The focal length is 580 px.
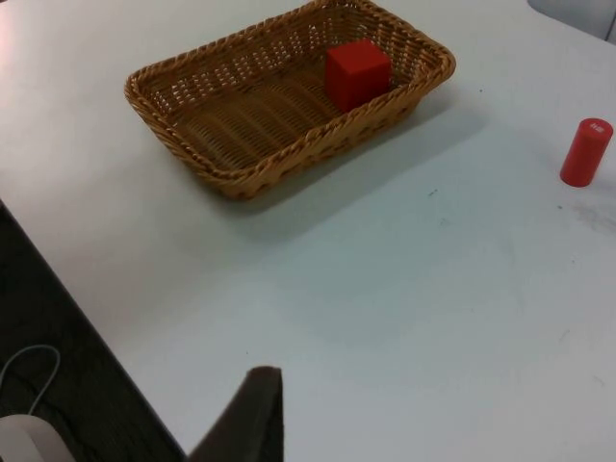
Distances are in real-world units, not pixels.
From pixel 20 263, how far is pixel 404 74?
128.4cm

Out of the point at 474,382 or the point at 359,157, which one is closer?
the point at 474,382

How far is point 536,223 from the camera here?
1.719 feet

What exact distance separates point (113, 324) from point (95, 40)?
44.3cm

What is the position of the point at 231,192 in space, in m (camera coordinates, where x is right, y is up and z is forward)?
(-0.066, 0.048, 0.509)

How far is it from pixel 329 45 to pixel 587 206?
1.098 feet

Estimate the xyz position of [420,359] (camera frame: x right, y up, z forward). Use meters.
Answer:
(0.084, -0.083, 0.436)

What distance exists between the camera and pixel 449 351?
0.440 metres

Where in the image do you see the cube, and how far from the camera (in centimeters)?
(357, 72), 56.9 centimeters

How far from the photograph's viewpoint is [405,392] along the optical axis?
1.374 feet

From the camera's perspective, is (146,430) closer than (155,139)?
No

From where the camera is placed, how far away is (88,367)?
1.353 meters

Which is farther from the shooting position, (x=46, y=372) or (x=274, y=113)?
(x=46, y=372)

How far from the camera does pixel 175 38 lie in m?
0.746

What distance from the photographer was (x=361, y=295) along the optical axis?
0.475 meters

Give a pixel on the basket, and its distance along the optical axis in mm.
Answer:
[240,178], 489 mm

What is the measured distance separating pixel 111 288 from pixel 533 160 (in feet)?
1.354

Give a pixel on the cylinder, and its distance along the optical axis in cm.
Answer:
(586,152), 52.4 cm

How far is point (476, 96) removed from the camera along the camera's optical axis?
2.135 ft

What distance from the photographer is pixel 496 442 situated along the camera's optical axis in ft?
1.292
